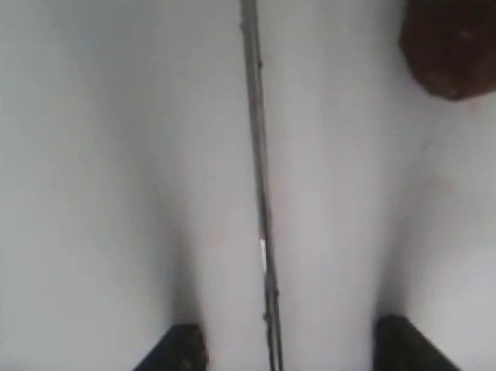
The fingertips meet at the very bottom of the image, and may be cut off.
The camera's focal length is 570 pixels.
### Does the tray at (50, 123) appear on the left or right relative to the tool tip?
Left for the tray at (50, 123).

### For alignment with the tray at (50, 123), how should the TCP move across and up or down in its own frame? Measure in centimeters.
The alignment correction needed for the tray at (50, 123) in the gripper's own frame is 4.7 cm to the left and 4.9 cm up.

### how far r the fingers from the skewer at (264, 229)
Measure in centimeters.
That's about 2.9 cm.

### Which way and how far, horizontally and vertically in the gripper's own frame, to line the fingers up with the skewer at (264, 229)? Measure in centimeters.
It's 0.5 cm to the left and 2.7 cm up in the gripper's frame.

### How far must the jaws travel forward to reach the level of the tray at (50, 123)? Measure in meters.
0.012 m from the fingertips.

